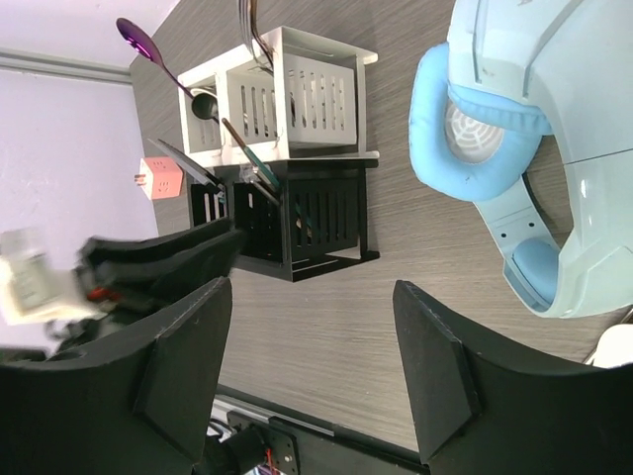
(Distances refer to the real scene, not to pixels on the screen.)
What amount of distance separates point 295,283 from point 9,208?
22.70 inches

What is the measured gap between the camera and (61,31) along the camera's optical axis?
0.699 m

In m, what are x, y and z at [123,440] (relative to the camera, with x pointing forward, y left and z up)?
(0.069, 0.035, -0.037)

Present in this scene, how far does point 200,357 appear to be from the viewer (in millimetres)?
109

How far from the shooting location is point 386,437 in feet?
1.530

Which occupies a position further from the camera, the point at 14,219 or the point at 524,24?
the point at 14,219

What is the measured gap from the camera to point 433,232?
385mm

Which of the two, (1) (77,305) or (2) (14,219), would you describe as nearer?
(1) (77,305)

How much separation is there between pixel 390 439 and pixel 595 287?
0.366 metres

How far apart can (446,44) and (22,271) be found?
318 mm

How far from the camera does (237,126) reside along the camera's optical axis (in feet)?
1.270

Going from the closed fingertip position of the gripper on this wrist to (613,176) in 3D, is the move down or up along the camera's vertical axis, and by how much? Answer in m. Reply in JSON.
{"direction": "up", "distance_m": 0.042}

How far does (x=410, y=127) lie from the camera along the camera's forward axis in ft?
0.963

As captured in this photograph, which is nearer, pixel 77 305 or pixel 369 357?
pixel 77 305

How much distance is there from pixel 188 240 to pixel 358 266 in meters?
0.203

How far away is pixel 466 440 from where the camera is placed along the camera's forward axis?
0.252 ft

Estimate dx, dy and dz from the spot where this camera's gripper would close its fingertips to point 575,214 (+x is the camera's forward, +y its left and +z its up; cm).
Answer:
(1.2, -11.1, 2.8)

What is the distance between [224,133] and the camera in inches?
15.36

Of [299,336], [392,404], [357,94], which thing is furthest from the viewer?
[299,336]

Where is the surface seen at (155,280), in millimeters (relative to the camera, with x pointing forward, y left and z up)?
(298, 125, -34)

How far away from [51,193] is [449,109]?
0.781m

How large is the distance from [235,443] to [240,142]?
20.14 inches

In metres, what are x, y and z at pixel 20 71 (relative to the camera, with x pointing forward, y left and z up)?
(0.746, 0.579, 0.321)

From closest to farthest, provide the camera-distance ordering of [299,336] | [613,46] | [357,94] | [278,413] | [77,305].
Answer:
[613,46], [77,305], [357,94], [299,336], [278,413]

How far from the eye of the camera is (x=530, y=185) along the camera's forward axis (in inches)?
12.41

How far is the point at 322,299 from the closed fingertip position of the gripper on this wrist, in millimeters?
368

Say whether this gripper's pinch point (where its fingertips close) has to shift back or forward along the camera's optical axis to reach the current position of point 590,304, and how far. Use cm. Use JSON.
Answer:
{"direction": "forward", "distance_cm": 3.5}
